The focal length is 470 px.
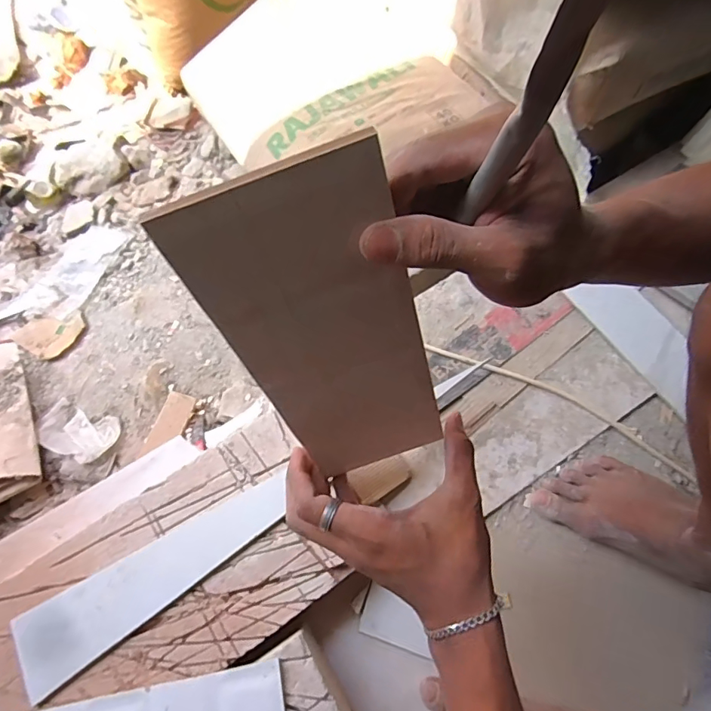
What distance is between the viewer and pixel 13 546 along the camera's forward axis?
1.844 feet

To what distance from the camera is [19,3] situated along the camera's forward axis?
4.436 feet

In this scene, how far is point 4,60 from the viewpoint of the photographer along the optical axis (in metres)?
1.256

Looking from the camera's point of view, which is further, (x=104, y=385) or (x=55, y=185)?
(x=55, y=185)

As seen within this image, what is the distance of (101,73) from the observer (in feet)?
4.045

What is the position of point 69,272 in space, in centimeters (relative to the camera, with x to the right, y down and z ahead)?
(-55.2, -15.9, 91.3)

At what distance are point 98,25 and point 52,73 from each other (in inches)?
8.34

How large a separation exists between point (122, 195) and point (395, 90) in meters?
0.642

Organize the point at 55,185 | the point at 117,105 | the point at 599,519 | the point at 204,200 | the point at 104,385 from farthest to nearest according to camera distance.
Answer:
the point at 117,105 → the point at 55,185 → the point at 104,385 → the point at 599,519 → the point at 204,200

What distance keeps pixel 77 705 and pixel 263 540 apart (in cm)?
21.5

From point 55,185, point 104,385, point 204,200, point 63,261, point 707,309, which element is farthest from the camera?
point 55,185

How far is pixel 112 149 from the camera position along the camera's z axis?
1.033 metres

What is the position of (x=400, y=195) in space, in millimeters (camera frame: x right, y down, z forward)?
(20, -71, 210)

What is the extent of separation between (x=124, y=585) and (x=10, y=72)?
1.400 metres

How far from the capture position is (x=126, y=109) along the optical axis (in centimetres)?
117.1

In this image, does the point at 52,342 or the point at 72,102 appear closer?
the point at 52,342

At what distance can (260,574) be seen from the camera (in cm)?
48.5

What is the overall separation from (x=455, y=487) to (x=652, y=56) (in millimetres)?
629

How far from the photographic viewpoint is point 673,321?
2.101 feet

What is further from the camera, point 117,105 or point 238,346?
point 117,105

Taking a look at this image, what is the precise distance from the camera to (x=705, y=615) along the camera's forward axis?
20.87 inches

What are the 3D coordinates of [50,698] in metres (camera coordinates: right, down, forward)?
(-0.285, 0.321, 0.443)

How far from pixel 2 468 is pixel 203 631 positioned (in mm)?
429
